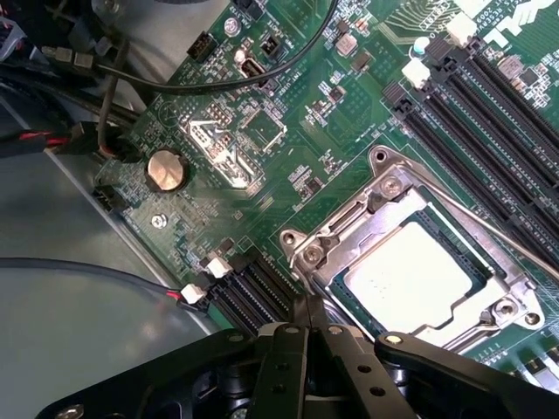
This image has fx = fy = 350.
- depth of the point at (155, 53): 18.1 centimetres.
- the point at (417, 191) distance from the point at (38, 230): 16.1 centimetres.
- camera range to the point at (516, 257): 14.2 centimetres.
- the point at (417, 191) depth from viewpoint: 14.2 centimetres.
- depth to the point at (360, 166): 15.2 centimetres.
